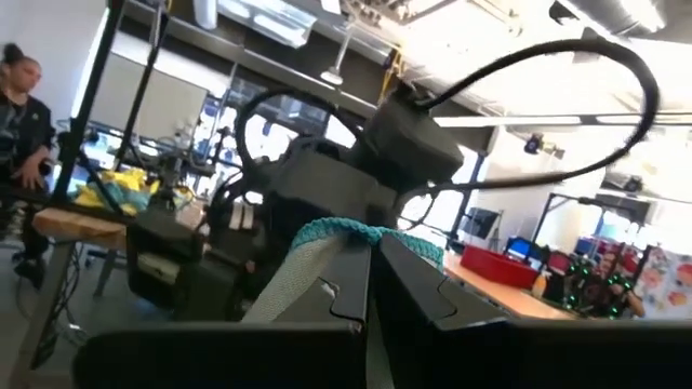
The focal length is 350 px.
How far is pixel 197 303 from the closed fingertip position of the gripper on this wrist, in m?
0.105

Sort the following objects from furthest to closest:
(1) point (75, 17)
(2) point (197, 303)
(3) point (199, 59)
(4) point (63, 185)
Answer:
(3) point (199, 59) → (1) point (75, 17) → (4) point (63, 185) → (2) point (197, 303)

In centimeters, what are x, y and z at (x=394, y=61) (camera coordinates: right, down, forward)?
(63.6, -172.8, 460.5)

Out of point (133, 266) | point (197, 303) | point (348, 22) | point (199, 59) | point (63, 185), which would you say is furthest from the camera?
point (199, 59)

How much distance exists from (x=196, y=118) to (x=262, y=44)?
55.38 inches

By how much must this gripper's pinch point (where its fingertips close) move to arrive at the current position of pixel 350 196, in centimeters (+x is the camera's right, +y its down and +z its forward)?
(-0.8, -1.7, 5.6)

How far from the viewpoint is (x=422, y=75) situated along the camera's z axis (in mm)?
4713

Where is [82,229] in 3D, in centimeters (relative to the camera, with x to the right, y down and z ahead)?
(-95.9, 13.4, 127.4)

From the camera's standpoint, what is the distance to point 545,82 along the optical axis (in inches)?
157.46

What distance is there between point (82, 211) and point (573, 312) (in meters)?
3.444

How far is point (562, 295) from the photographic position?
3.033 meters

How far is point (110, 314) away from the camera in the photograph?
2114 millimetres

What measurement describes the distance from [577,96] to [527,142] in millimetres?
1165

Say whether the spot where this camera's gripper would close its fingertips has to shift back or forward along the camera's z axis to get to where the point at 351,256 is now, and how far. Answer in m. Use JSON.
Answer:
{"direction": "back", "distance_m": 0.022}

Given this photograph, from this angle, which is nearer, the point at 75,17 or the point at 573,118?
the point at 75,17

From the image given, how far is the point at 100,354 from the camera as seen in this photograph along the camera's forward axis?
0.112 ft

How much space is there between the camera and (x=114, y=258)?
252.6 cm

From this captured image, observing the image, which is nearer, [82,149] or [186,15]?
[82,149]

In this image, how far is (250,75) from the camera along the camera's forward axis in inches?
182.53

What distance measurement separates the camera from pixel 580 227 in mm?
3996

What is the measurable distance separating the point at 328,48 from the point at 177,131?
224.7 centimetres

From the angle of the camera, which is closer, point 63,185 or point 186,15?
point 63,185

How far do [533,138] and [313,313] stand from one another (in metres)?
5.744

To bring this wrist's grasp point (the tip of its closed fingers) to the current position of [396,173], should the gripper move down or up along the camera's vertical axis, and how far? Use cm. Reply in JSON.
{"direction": "up", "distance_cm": 2.9}

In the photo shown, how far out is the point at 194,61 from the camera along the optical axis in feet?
14.539

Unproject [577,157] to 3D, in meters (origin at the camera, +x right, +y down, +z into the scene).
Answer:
(3.003, -0.463, 4.516)

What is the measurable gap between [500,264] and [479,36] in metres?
2.385
